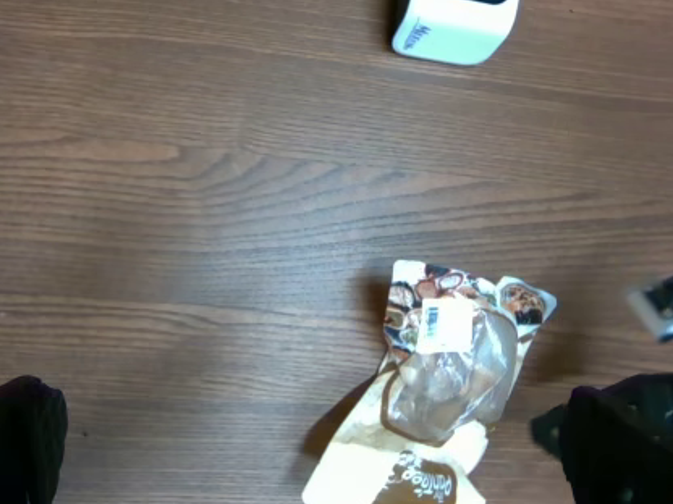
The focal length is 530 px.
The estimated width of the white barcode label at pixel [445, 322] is 3.8 cm.
